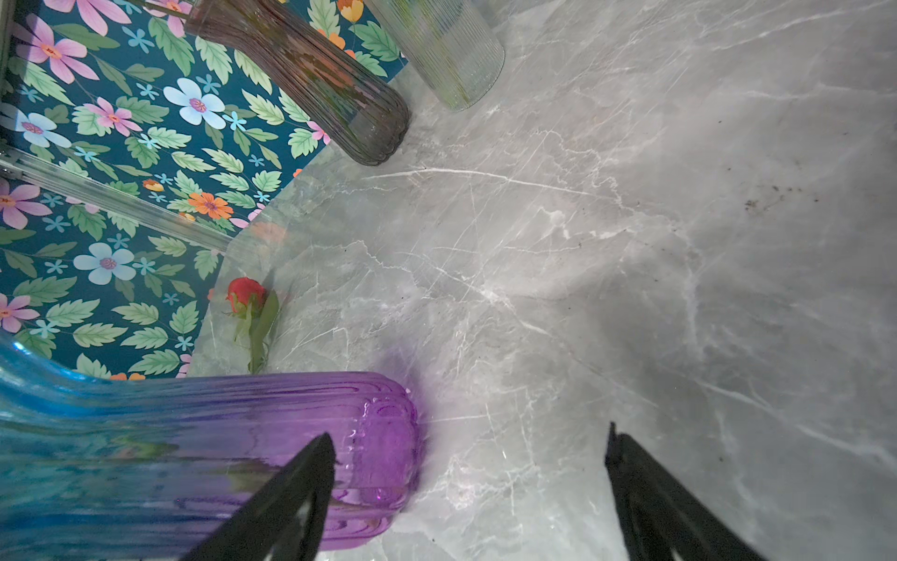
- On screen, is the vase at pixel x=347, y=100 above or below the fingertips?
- above
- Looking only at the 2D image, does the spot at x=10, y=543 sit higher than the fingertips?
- no
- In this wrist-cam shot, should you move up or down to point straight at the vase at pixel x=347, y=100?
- up
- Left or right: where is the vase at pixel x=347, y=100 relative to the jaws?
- left
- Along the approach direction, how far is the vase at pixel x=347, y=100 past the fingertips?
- 35.0cm
